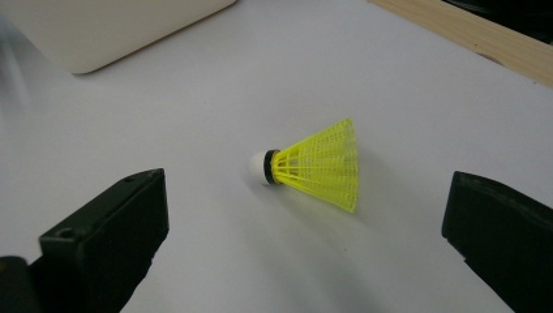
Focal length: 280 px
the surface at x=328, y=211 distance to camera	21 cm
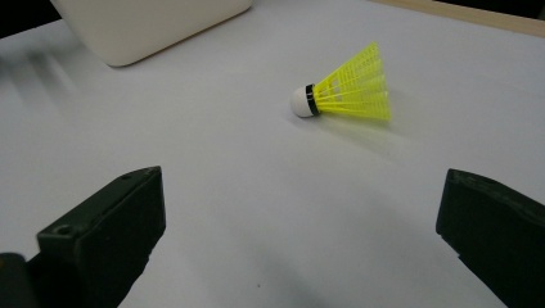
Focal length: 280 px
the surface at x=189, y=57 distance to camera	35 cm
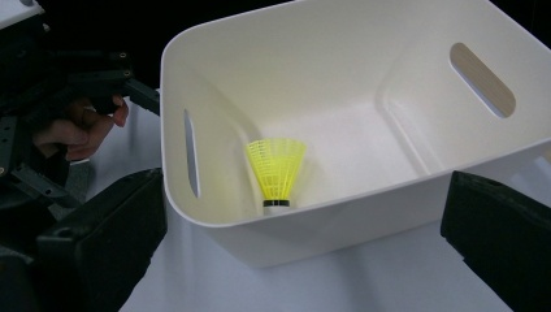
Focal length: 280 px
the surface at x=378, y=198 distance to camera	15 cm
